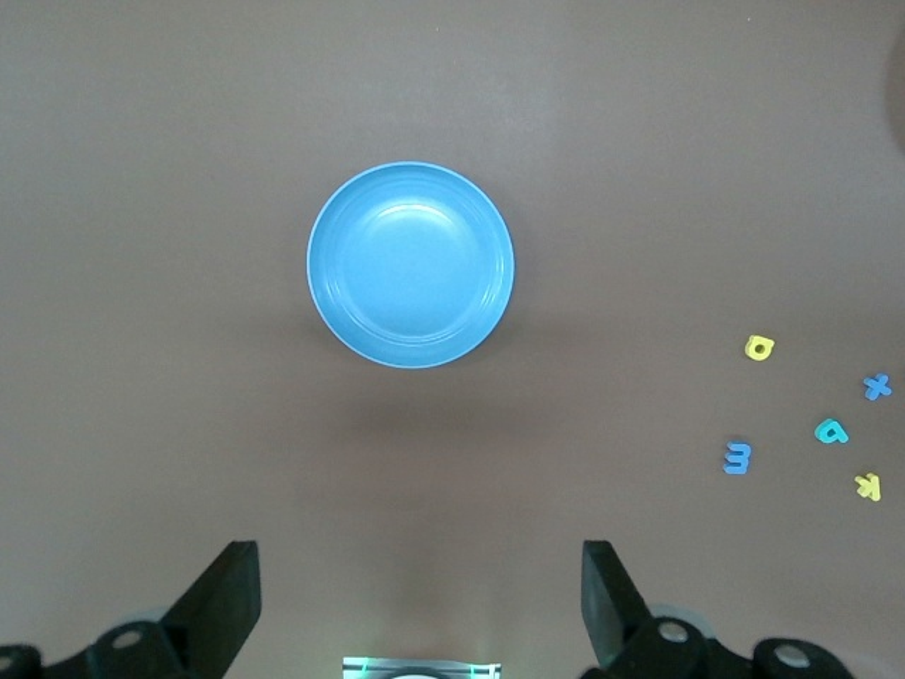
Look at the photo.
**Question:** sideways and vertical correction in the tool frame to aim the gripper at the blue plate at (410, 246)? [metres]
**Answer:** Left: 0.036 m; up: 0.126 m.

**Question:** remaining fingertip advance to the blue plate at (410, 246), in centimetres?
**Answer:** 38.5 cm.

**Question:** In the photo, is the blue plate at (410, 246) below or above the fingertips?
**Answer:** Above.

